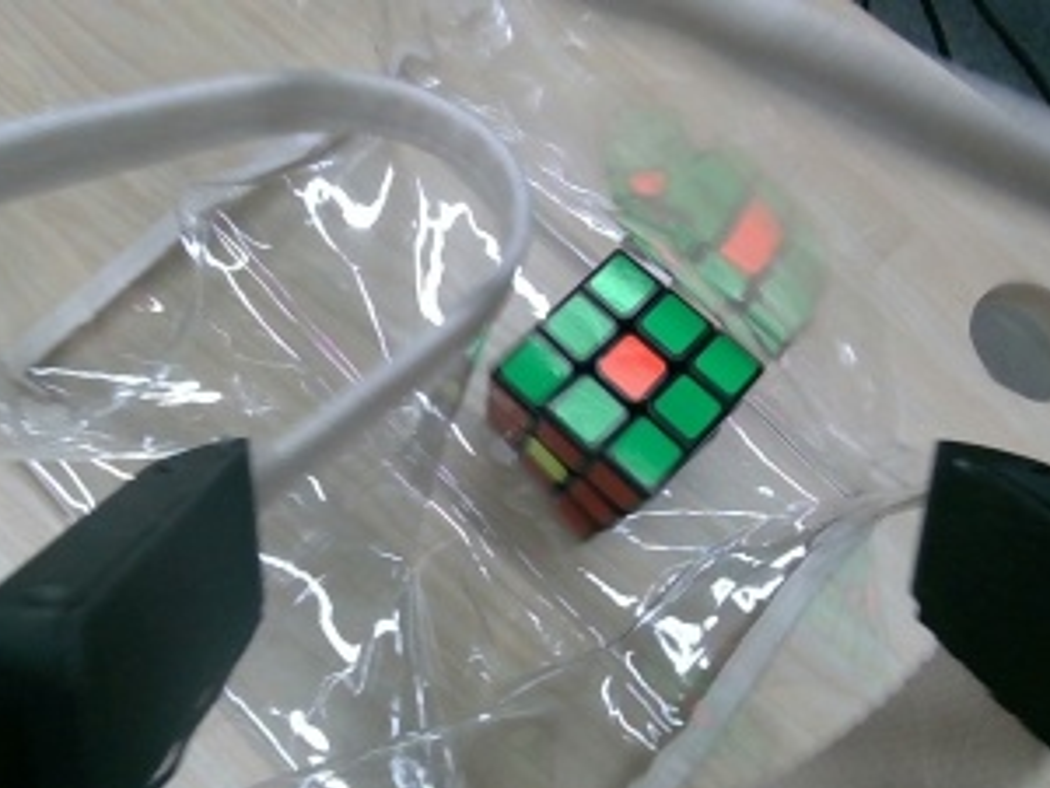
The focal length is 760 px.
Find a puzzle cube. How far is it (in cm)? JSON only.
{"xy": [624, 379], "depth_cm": 21.1}
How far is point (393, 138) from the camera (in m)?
0.288
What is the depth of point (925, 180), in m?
0.311
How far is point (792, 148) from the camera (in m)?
0.308
